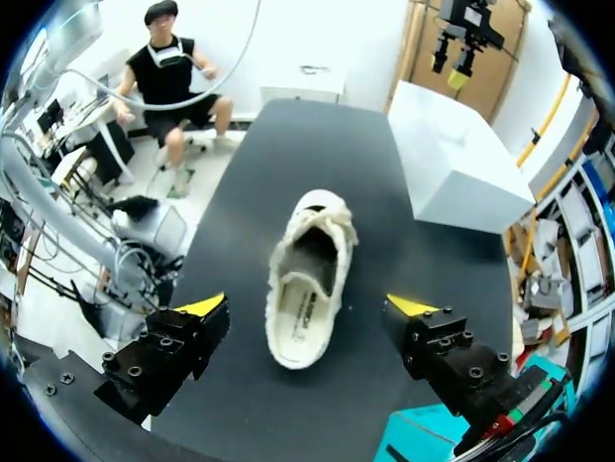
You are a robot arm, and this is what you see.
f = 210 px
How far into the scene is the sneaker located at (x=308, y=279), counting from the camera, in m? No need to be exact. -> 0.22
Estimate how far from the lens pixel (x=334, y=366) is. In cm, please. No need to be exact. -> 24
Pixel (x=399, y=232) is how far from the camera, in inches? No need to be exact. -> 14
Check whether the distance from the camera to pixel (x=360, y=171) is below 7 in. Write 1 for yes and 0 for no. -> 0
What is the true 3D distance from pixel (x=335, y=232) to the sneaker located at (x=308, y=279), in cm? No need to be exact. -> 7
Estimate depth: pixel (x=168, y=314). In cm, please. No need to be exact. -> 7
